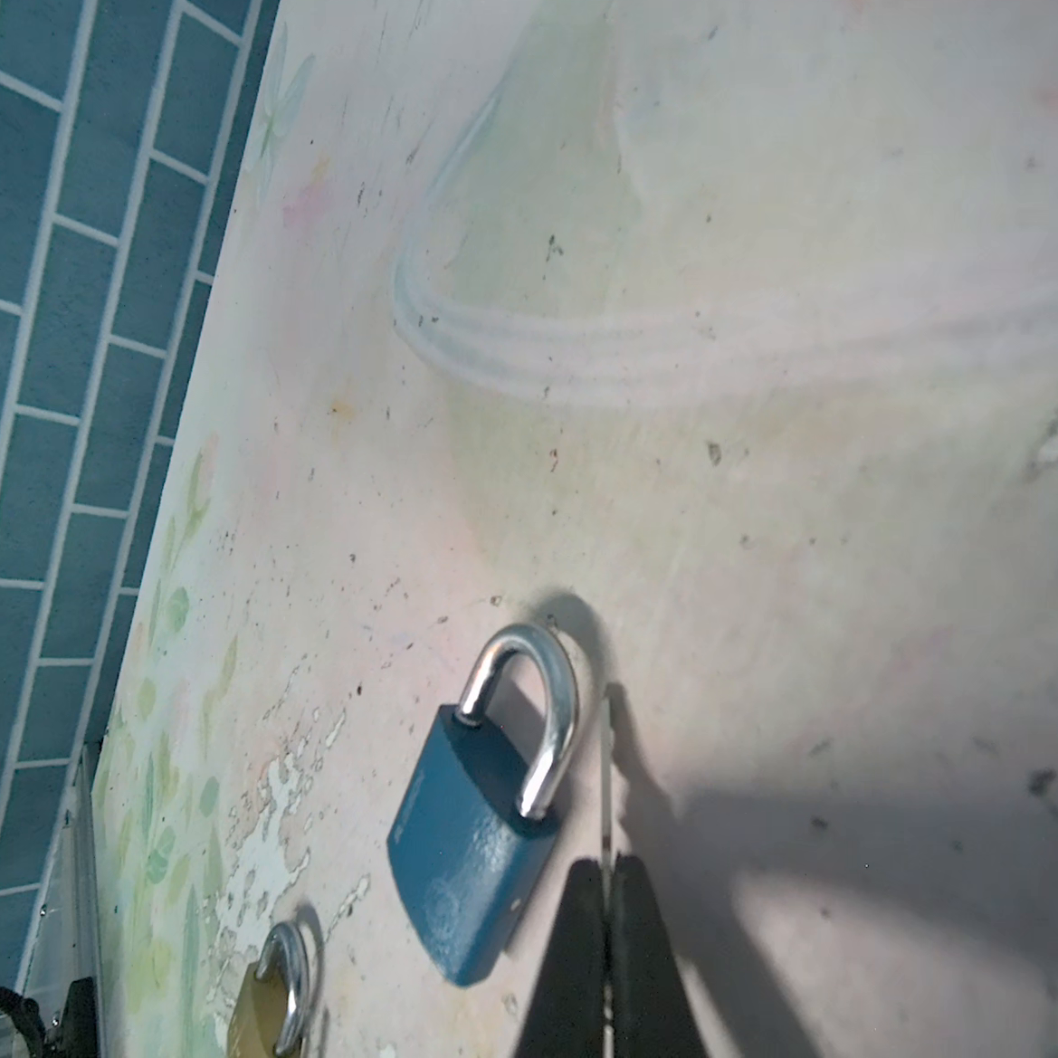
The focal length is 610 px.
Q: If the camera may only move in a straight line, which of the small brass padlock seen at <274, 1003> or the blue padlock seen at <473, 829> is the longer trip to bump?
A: the small brass padlock
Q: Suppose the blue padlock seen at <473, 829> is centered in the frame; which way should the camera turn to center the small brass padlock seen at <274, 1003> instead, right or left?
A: left
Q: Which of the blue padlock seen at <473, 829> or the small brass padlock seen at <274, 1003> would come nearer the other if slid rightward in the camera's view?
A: the small brass padlock
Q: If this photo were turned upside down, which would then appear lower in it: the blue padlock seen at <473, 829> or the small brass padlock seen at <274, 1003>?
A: the blue padlock
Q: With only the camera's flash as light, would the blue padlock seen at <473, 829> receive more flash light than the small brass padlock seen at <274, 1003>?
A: yes
